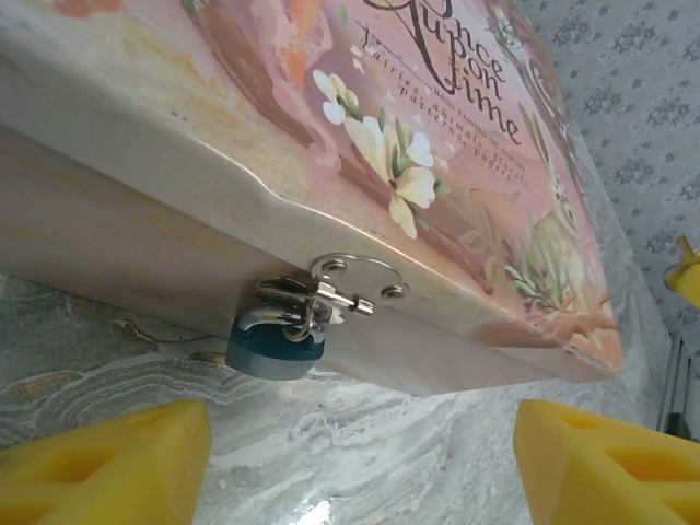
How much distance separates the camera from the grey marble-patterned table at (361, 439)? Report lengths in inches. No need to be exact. 7 in.
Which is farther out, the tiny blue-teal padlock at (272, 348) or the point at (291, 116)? My answer is the tiny blue-teal padlock at (272, 348).
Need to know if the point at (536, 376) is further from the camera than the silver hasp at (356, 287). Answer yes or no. yes
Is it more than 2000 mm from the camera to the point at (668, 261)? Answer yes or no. no
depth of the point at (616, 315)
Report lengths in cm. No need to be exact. 45 cm or so.
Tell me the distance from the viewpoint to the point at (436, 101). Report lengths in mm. Close to 113 mm.
